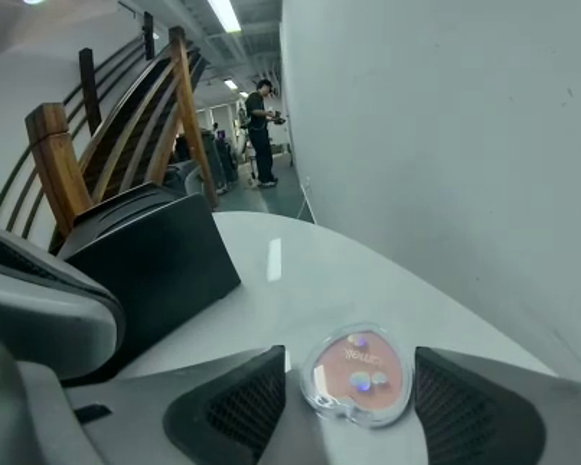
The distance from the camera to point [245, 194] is 3.5 metres.
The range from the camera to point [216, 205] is 3.1 metres.
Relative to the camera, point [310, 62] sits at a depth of 0.8 metres.
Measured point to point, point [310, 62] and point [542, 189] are 1.0 metres apart.
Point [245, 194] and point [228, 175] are 1.1 metres apart.
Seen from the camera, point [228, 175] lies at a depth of 4.3 metres.
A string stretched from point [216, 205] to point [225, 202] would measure 0.2 metres.
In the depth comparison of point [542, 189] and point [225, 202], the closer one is point [542, 189].
